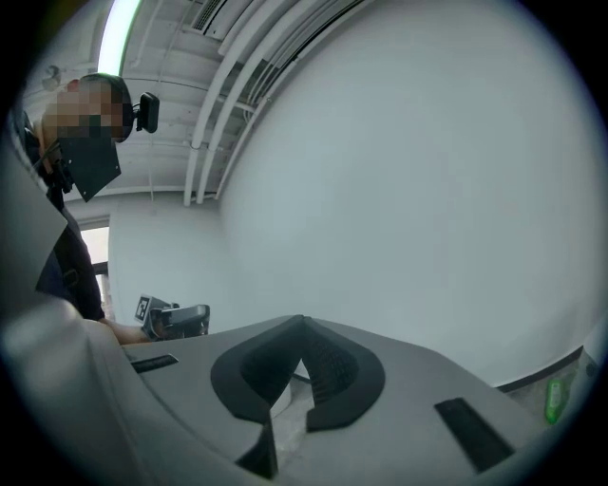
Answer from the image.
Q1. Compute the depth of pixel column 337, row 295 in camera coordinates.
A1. The depth is 1.014 m.

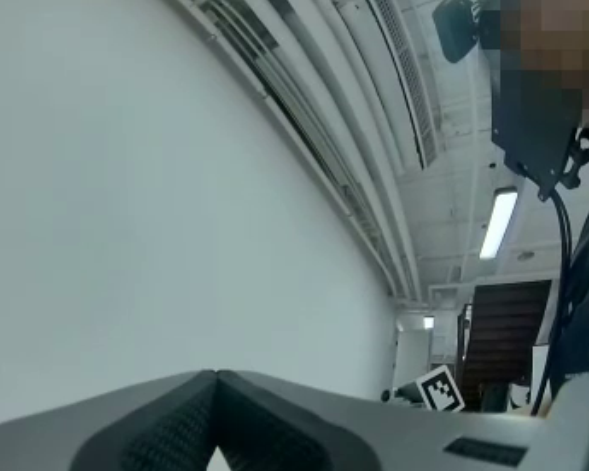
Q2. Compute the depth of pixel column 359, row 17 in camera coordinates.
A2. The depth is 1.461 m.

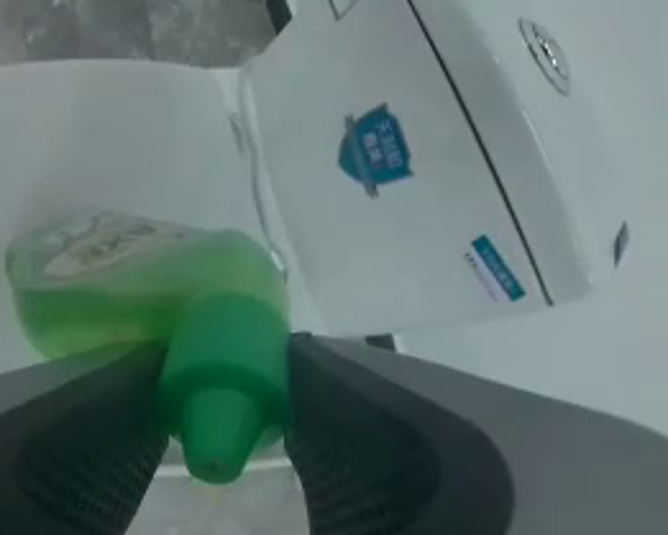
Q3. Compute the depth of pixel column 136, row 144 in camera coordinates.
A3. The depth is 0.431 m.

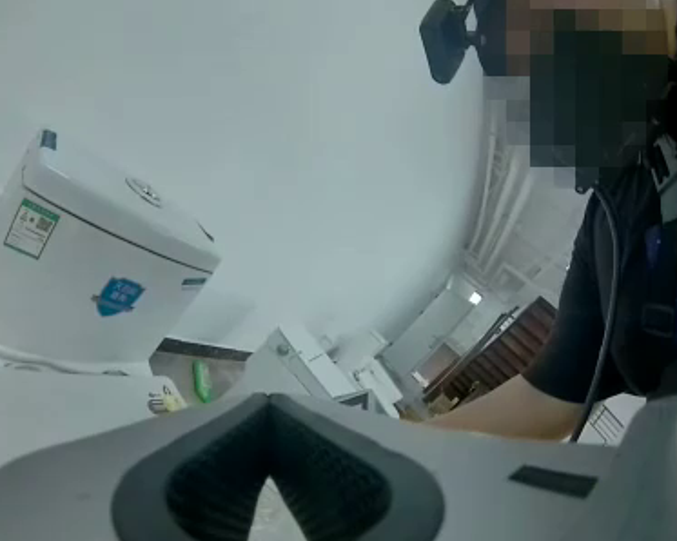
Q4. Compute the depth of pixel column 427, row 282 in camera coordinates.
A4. The depth is 5.060 m.

